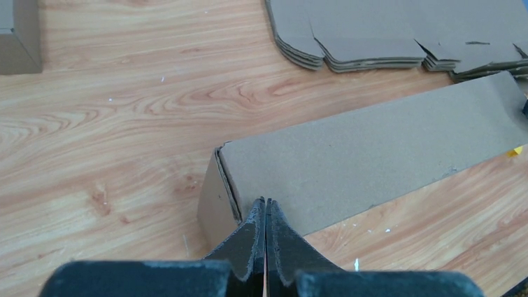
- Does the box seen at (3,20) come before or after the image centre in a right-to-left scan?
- after
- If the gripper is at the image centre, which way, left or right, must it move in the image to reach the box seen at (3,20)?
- left
